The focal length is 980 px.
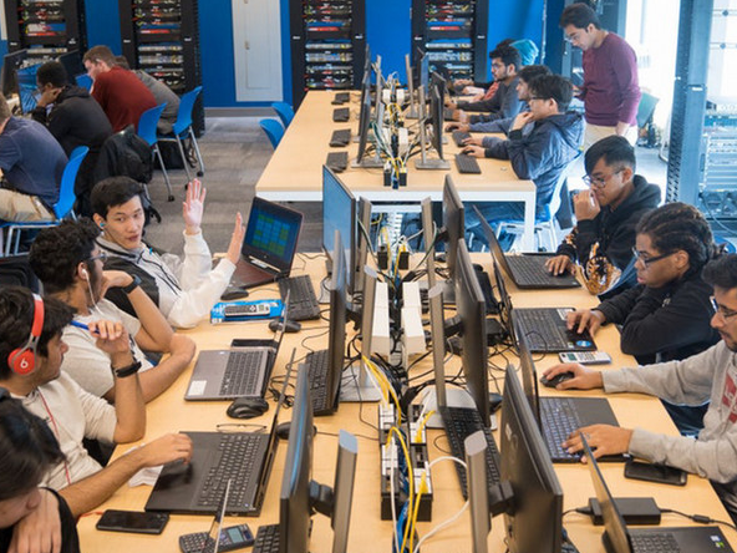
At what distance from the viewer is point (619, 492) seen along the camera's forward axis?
2495 millimetres

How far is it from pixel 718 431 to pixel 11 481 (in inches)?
75.2

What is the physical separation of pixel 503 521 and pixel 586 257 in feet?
7.67

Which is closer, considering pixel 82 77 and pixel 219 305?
pixel 219 305

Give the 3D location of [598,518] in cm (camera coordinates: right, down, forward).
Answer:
(56, 59, 235)

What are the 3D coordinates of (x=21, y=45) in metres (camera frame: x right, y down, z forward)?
(-3.70, -2.46, 10.77)

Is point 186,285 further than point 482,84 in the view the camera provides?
No

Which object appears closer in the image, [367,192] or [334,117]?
[367,192]

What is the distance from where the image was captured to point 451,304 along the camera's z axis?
3.83m

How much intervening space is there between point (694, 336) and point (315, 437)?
4.40 feet

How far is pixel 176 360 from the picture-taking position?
10.7 ft

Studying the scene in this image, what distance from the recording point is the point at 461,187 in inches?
216

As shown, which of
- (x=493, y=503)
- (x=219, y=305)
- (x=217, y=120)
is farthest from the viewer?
(x=217, y=120)

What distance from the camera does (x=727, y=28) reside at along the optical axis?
8.23 metres

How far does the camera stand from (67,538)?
2.11 m

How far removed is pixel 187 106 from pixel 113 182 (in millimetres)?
5134

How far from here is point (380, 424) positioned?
2827 mm

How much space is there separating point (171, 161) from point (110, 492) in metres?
7.33

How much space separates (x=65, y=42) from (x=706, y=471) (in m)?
9.62

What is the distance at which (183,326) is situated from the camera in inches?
146

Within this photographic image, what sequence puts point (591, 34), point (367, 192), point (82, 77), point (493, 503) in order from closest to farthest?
1. point (493, 503)
2. point (367, 192)
3. point (591, 34)
4. point (82, 77)

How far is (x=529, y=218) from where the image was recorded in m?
5.60

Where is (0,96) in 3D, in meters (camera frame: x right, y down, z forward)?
(-2.33, -1.14, 6.37)
